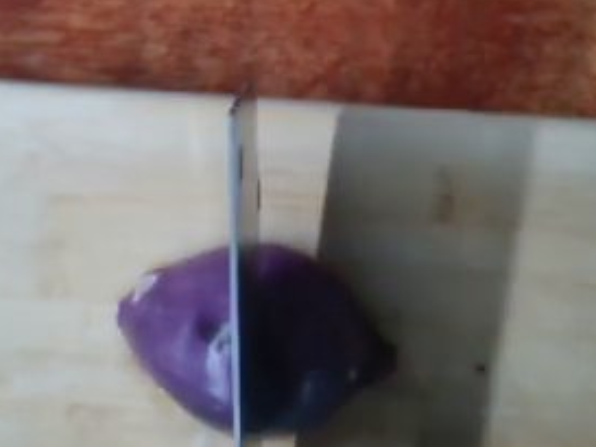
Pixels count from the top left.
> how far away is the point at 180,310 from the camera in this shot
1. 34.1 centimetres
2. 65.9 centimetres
1. 34.1 centimetres
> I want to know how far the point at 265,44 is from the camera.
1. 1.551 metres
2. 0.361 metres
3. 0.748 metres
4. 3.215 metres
2. 0.361 metres
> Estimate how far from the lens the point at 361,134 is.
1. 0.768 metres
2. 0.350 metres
2. 0.350 metres
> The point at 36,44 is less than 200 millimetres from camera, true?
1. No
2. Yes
1. No
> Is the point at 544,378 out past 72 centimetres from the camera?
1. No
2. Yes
1. No
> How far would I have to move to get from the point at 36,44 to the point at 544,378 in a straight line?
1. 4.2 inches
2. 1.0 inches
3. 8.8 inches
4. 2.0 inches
3. 8.8 inches
